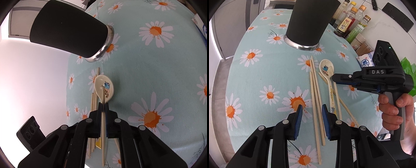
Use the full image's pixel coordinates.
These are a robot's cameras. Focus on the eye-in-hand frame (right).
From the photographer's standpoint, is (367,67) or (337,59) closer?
(367,67)

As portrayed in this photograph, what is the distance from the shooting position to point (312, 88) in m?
0.164

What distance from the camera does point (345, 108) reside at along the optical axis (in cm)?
17.1

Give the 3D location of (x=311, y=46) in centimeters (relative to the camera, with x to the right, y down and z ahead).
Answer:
(-0.2, -11.0, 22.1)

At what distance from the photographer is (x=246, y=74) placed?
126 millimetres

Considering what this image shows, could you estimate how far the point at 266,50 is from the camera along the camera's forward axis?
170mm

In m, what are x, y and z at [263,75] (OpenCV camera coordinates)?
(-0.096, -0.017, 0.140)

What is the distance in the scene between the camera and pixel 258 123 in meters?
0.099

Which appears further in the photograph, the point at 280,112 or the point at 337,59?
the point at 337,59

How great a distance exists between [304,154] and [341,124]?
0.306ft

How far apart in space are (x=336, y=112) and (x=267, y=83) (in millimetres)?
149

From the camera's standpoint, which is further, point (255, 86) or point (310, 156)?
point (255, 86)

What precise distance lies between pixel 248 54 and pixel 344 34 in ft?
1.492

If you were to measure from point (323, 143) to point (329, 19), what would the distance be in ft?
0.893

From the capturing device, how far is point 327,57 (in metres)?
0.233

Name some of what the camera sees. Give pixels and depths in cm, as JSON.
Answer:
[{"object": "daisy-print tablecloth", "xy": [266, 67], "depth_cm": 15.0}, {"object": "bottles", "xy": [349, 25], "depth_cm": 31.4}, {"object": "black utensil holder", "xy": [311, 20], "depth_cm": 14.4}]

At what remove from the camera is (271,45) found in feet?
0.602

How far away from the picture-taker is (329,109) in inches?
6.16
